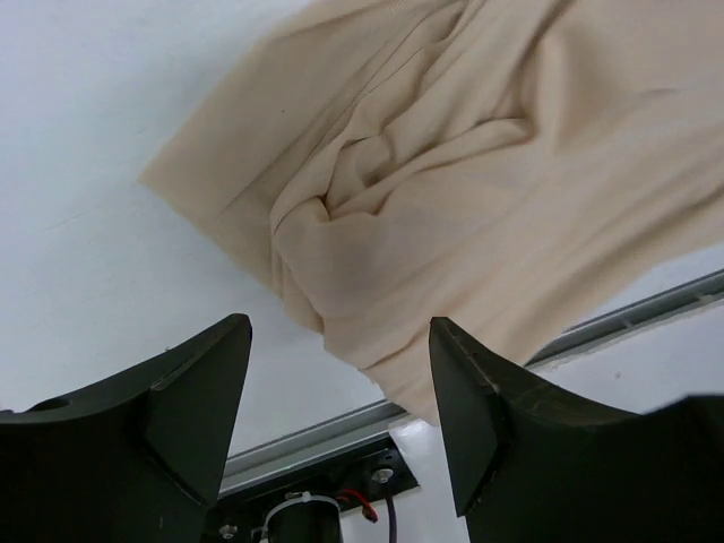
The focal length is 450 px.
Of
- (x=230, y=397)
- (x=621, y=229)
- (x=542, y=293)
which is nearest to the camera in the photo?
(x=230, y=397)

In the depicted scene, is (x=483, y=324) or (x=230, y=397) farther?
(x=483, y=324)

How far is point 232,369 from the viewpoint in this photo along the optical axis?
0.435 ft

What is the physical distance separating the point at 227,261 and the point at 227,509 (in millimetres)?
266

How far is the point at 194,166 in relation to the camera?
0.643ft

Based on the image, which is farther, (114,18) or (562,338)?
(562,338)

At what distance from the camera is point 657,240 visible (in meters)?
0.26

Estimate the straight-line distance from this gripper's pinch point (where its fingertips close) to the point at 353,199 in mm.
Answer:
70

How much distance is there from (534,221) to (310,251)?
0.12m

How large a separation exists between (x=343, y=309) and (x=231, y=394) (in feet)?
0.37

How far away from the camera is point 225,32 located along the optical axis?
0.545 feet

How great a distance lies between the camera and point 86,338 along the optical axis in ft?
0.81

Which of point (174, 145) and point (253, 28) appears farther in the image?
point (174, 145)

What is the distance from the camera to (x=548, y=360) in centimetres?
34.3

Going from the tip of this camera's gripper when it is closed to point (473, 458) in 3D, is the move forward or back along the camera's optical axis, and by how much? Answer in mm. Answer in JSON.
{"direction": "back", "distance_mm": 56}

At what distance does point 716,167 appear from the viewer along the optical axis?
239mm

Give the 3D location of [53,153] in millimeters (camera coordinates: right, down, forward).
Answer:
(-124, -51, 182)

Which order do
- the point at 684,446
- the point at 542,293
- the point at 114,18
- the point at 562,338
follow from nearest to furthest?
the point at 684,446
the point at 114,18
the point at 542,293
the point at 562,338

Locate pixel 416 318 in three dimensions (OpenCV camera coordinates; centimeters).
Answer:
(3.7, 2.5, 25.8)

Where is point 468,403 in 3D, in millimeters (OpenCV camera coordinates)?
(25, 28, 97)

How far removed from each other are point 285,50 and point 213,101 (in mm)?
36

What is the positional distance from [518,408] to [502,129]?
0.14 m

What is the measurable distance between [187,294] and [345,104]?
0.13m

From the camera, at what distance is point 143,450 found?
78 mm

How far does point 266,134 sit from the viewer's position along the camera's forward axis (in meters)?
0.19

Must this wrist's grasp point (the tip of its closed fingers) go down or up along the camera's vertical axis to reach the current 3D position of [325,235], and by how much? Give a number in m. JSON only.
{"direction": "up", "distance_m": 0.035}

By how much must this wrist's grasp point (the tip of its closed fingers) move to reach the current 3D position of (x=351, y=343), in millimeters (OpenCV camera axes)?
(4, 23, 114)
